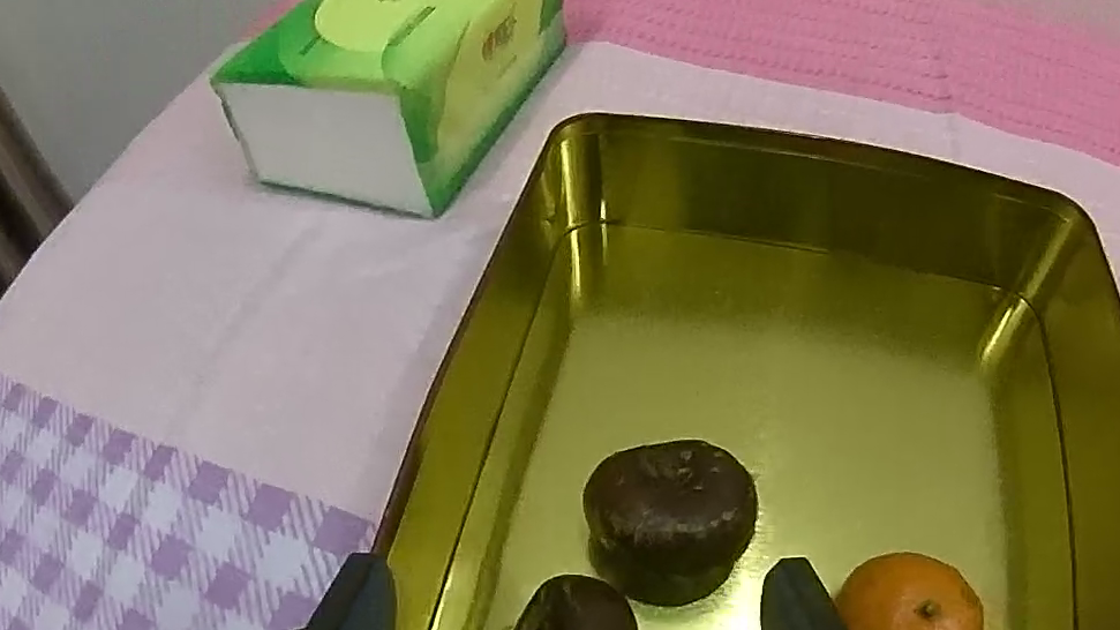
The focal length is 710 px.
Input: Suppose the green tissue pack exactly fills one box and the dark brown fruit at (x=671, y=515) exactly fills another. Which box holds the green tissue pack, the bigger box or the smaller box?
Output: the bigger box
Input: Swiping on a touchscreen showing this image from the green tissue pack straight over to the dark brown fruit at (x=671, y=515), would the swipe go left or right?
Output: right
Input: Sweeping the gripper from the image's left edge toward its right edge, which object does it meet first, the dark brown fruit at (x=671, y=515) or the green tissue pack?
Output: the green tissue pack
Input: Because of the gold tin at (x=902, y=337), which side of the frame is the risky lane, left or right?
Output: right
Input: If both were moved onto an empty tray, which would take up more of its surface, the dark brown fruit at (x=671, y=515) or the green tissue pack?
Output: the green tissue pack
